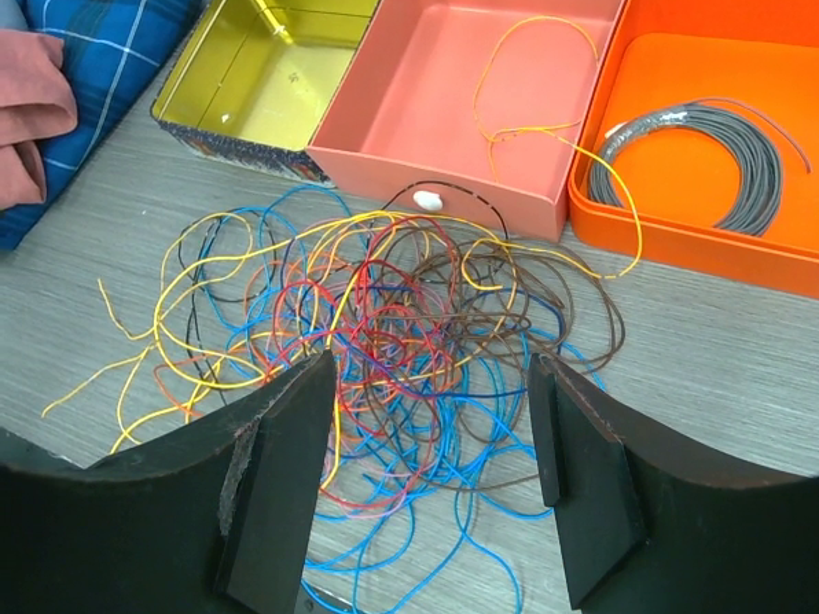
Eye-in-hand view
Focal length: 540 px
Prompt: Can you tell me whether the gold tin seen at [249, 89] or the pink bin seen at [399, 128] is farther from the gripper's fingertips?
(A) the gold tin
(B) the pink bin
Response: A

Prompt: What horizontal direction, left or right, takes the orange bin seen at [786, 46] to the gold tin seen at [249, 89] in this picture?
(A) right
(B) left
Response: B

Prompt: Does 30 inches of forward motion undershoot the orange bin seen at [786, 46], in terms of where the gripper's fingertips end up?
(A) No
(B) Yes
Response: A

